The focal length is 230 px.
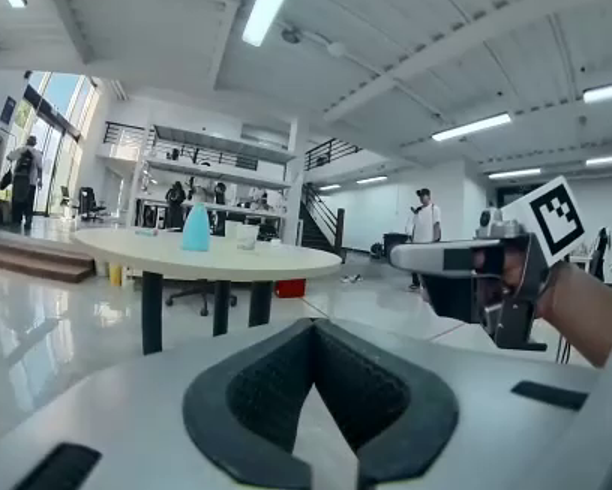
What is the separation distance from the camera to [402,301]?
2969 mm

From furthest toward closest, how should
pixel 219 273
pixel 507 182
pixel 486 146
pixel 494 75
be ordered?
1. pixel 507 182
2. pixel 486 146
3. pixel 494 75
4. pixel 219 273

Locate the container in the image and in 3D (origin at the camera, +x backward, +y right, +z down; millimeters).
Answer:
(197,228), at (-608, -309, -42)

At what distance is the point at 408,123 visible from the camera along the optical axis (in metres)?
3.398

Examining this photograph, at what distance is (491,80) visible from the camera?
185.3 cm

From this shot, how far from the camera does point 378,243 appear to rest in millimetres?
5877

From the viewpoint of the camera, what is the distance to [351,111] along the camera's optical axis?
10.911 feet

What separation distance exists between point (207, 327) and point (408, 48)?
10.944 feet

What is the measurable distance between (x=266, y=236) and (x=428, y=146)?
3.780 meters

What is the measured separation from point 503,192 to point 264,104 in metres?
6.436

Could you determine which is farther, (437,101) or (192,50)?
(437,101)

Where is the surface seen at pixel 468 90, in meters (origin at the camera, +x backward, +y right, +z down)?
(-2.183, 2.186, -1.984)

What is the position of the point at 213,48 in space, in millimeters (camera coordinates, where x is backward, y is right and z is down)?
(-2011, -1139, -2332)

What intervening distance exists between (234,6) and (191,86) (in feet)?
5.492

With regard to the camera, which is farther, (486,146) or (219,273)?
(486,146)

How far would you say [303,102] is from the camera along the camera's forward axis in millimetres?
3211

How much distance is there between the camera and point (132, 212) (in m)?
2.056

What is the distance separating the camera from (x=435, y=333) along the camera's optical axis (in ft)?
6.404
